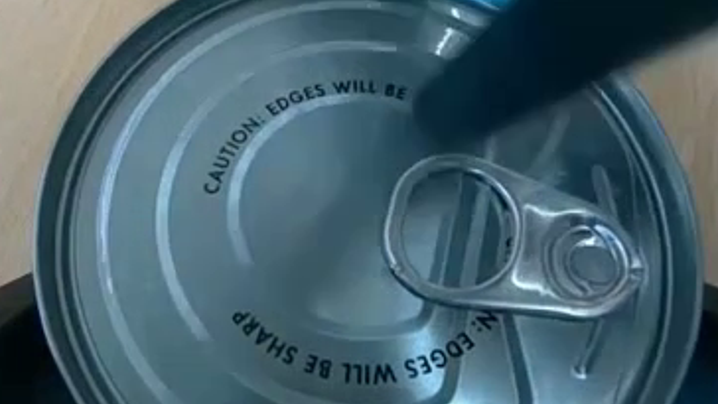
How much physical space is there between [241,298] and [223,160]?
0.018 meters

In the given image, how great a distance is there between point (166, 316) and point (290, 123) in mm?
30

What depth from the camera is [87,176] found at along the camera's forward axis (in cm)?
7.8

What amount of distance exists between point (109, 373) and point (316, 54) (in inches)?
1.95

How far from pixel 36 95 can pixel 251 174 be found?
75 millimetres

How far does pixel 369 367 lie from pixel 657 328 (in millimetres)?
34

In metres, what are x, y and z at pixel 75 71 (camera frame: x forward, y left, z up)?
(0.133, 0.062, 0.029)

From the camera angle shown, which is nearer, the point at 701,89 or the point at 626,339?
the point at 626,339

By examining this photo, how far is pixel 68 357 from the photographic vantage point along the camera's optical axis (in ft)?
0.233

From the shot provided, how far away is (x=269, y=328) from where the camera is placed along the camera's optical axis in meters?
0.077

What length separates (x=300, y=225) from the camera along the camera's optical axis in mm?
81

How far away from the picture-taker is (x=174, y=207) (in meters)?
0.079

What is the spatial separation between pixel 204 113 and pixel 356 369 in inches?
1.51

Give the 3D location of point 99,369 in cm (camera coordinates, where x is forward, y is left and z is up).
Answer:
(7.1, 3.0, -1.9)

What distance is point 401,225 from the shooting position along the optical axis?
0.081 metres

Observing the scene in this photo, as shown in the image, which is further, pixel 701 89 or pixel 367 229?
pixel 701 89

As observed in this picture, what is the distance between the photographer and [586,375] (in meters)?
0.079

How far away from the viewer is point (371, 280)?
80mm

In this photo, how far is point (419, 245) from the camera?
81mm

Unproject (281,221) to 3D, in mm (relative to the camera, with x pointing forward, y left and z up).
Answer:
(81, 10, -2)
